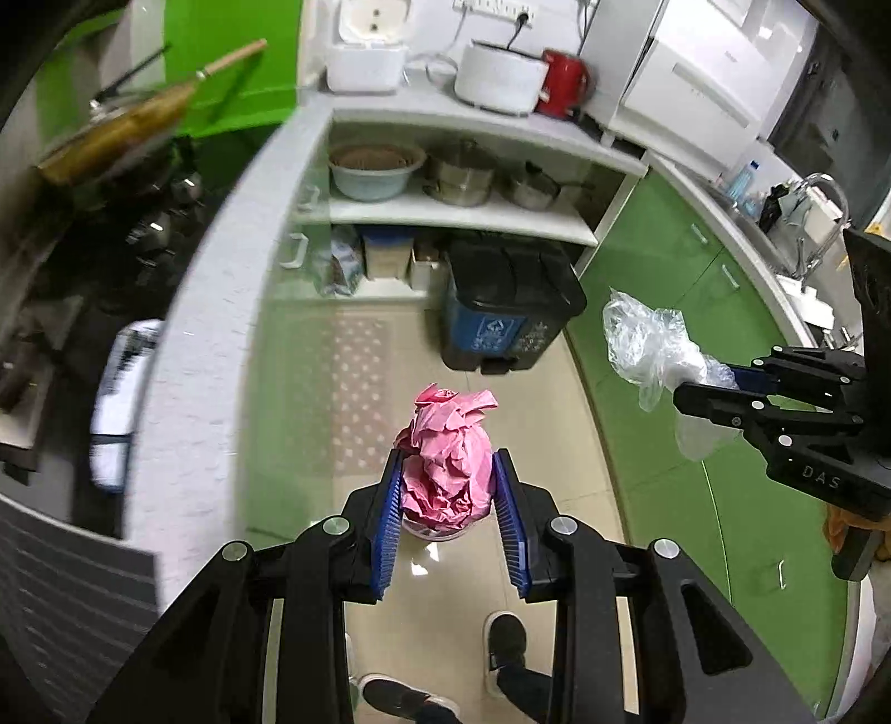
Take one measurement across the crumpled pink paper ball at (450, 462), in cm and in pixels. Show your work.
Actual size ≈ 2.8 cm
Endpoints: (405, 460), (492, 464)
Size in pixels = √((492 − 405)² + (464 − 460)²) = 87 px
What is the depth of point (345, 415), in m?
1.033
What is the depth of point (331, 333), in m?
1.048
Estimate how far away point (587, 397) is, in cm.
124.8
